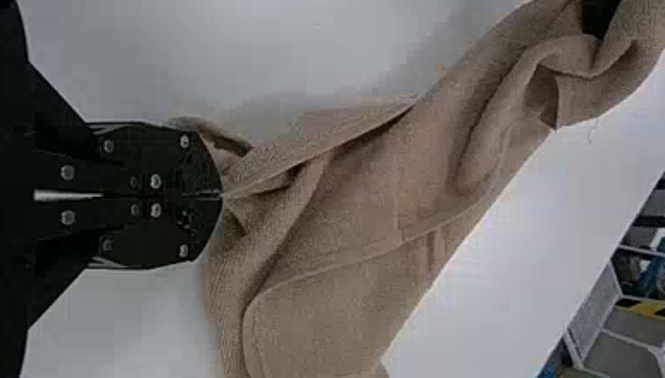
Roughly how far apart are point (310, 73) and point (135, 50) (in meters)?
0.12

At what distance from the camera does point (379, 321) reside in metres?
0.31

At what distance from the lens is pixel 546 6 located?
32.0cm

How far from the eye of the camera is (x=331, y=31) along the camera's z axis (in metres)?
0.31

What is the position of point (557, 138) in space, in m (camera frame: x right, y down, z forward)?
(0.281, -0.062, 0.455)

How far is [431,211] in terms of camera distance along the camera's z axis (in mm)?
323

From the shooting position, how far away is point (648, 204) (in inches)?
93.39

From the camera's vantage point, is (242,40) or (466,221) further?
(466,221)

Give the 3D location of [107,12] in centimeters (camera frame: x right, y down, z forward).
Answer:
(-13.8, -10.8, 23.5)

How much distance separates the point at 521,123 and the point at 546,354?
285 mm

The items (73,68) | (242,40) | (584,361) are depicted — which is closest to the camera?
(73,68)

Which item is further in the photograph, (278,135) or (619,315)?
(619,315)

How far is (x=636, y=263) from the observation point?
7.396 ft

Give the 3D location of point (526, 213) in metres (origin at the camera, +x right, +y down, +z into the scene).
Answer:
(0.224, 0.028, 0.422)

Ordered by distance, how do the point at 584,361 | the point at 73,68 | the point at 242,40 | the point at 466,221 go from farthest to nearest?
the point at 584,361
the point at 466,221
the point at 242,40
the point at 73,68

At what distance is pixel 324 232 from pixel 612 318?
7.921 ft

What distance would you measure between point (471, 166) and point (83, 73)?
0.950 feet

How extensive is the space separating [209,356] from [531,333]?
1.180 ft

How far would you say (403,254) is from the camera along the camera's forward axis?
316 millimetres

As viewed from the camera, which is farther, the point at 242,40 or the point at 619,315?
the point at 619,315

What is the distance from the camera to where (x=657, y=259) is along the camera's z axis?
2.15 m

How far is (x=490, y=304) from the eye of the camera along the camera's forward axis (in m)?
0.39

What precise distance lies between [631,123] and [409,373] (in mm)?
515
